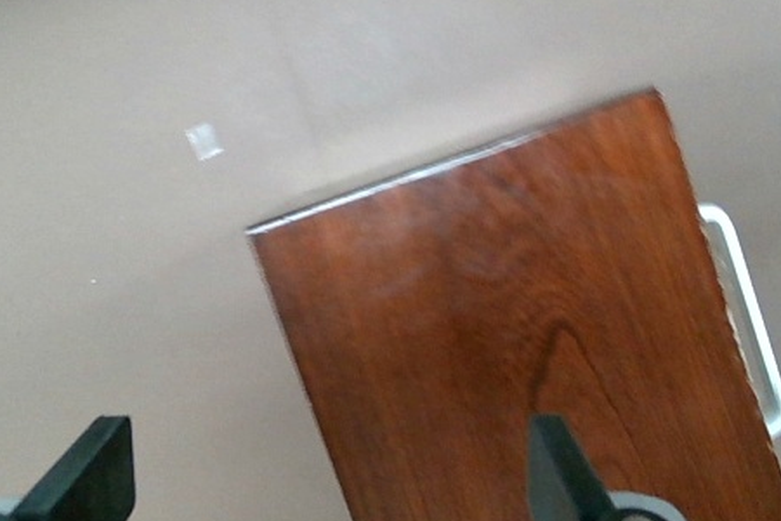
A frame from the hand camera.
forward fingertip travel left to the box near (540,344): 9 inches
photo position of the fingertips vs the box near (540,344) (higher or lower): lower
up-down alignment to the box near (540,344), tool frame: 2 inches down
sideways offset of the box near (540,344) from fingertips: 4 inches to the right
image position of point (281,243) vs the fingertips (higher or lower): higher
